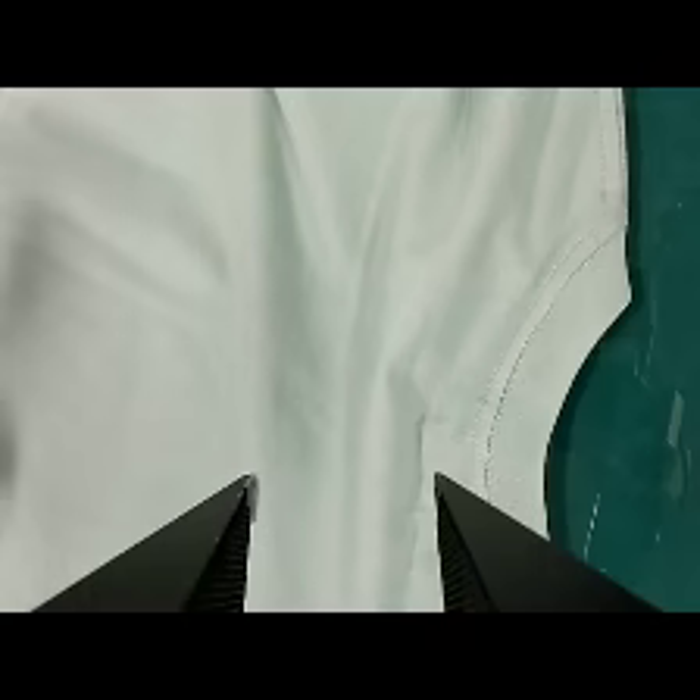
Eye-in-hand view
Q1. In terms of distance from the camera, by what margin does point x=210, y=342 exceed point x=685, y=501? Answer in cm. Roughly is fine.
A1. 6

Q2. Quick one: point x=573, y=392 nearer the lens than point x=110, y=242? Return a boolean.
A2. True

Q3. How far is point x=220, y=273 located from point x=573, y=392? Answer in cm. Roughly is fine.
A3. 16

